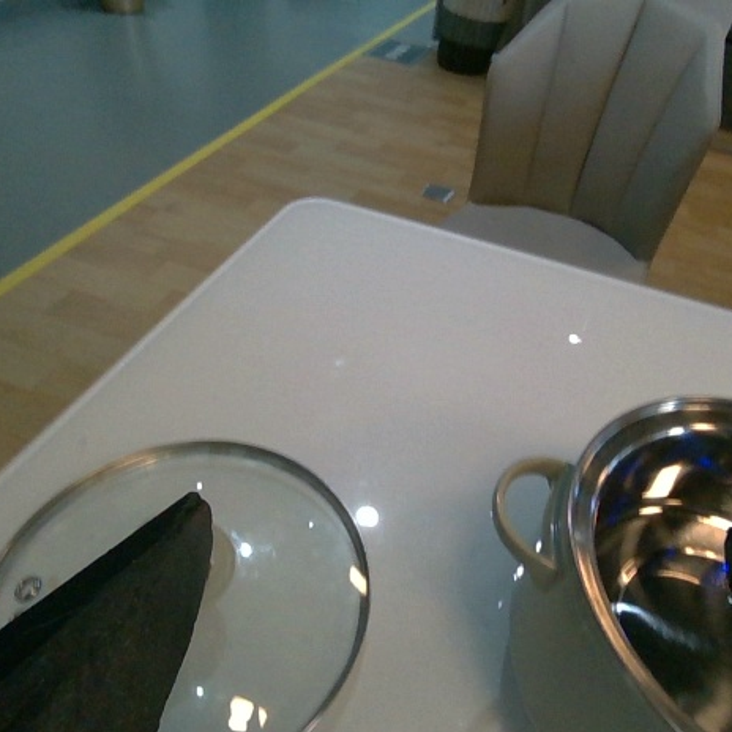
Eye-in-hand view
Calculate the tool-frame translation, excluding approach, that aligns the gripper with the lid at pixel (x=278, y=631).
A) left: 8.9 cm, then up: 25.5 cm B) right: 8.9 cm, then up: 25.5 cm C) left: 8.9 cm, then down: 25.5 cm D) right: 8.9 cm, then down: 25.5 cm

C

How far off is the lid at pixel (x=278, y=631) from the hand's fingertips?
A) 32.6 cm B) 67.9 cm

A

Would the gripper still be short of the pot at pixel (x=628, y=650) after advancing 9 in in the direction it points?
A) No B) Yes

A

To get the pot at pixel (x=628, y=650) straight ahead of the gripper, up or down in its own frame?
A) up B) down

B

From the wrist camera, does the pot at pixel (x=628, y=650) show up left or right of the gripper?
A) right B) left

A

